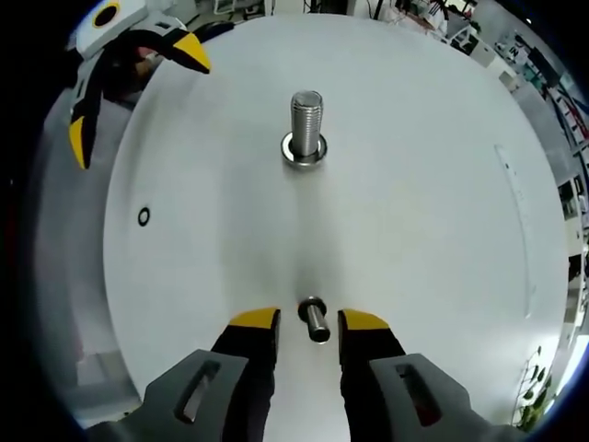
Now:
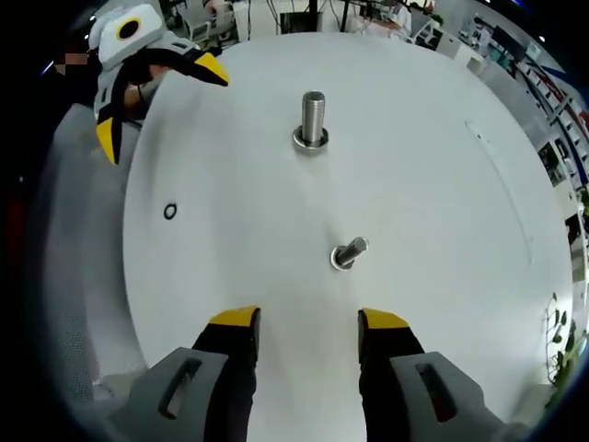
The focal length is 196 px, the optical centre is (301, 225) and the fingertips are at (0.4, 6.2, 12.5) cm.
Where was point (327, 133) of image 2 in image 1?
[325, 142]
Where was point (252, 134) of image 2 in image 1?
[237, 135]
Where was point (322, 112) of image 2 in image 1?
[318, 121]
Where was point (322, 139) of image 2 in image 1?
[318, 153]
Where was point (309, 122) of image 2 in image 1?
[301, 133]
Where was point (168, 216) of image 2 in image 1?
[142, 222]
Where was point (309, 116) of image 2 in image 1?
[300, 125]
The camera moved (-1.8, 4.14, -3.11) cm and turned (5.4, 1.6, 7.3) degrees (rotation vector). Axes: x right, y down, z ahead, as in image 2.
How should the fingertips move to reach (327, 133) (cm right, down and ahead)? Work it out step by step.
In image 1: (325, 142)
Lens distortion: too large to triangulate
Depth by eye ≈ 18.1 cm
Right of the camera ≈ 2.6 cm
Down from the camera ≈ -9.3 cm
Offset = (right, down, depth) - fingertips = (2.6, -9.3, 18.1) - (0.4, 6.2, 12.5) = (2.2, -15.5, 5.6) cm
Between the fingers? no
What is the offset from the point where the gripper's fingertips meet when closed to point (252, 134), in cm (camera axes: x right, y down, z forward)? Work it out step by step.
In image 1: (237, 135)
Lens distortion: significant, but it mostly cancels in the depth
With the camera's turn undone = (237, 135) rotated by (-5.4, -1.6, -7.3) degrees = (224, 165)
Parallax in y = 165 - 134 = 31 px
Pixels from centre = 165 - 225 = -60 px
Depth = (focal length * move down - pixels from centre * move ahead) / parallax = (196 * 4.14 - (-60) * (-3.11)) / 31 = (811.44 - 186.6) / 31 = 624.84 / 31 = 20.2 cm
Right of the camera ≈ -5.5 cm
Down from the camera ≈ -10.3 cm
Offset = (right, down, depth) - fingertips = (-5.5, -10.3, 20.2) - (0.4, 6.2, 12.5) = (-5.9, -16.5, 7.7) cm
Between the fingers? no
